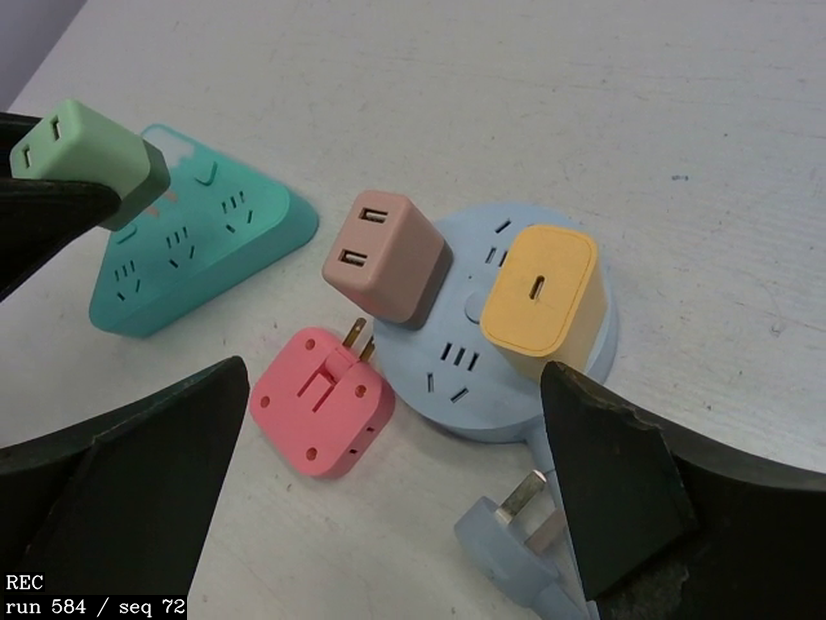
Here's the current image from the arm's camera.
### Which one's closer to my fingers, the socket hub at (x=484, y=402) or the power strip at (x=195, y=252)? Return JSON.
{"answer": "socket hub"}

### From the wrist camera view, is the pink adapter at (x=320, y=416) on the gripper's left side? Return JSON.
{"answer": true}

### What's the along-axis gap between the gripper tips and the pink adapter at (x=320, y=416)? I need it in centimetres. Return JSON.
{"answer_cm": 3.0}

